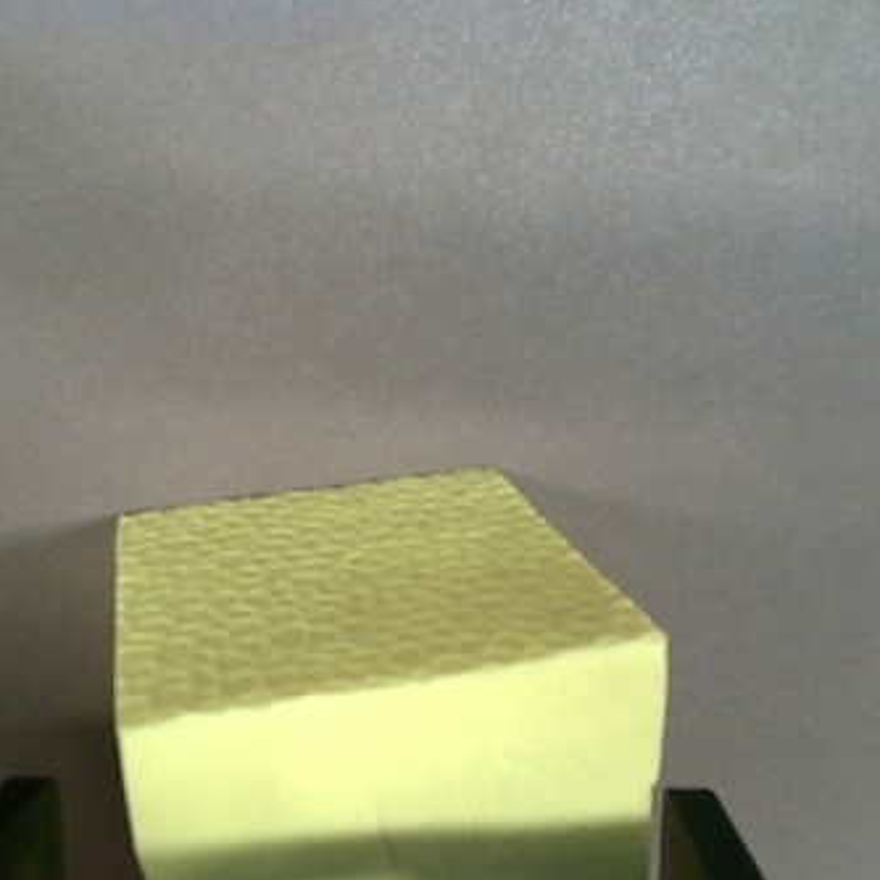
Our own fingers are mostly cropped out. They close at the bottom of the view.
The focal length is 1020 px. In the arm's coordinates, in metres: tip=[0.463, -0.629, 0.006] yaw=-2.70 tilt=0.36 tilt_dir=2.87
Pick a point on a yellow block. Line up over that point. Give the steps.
Yellow block: pixel (393, 704)
Where the gripper would land: (346, 791)
Offset right in the image ≈ -0.006 m (measured in the arm's xy plane; from this camera angle, the point appears right of the landing spot)
Offset up in the image ≈ 0.056 m
Image right, in the arm's axes = (cos(yaw), sin(yaw)) = (cos(-2.70), sin(-2.70)) = (-0.904, -0.427)
Image up, in the arm's axes = (-sin(yaw), cos(yaw)) = (0.427, -0.904)
Move = offset right * image right + offset up * image up = -0.006 * (-0.904, -0.427) + 0.056 * (0.427, -0.904) = (0.029, -0.048) m
Goal = tip + move = (0.463, -0.629) + (0.029, -0.048) = (0.492, -0.677) m
Distance to move = sqrt(0.029^2 + (-0.048)^2) = 0.056 m
Lined up to begin with (within 0.02 m)? 0.056 >= 0.02, so no
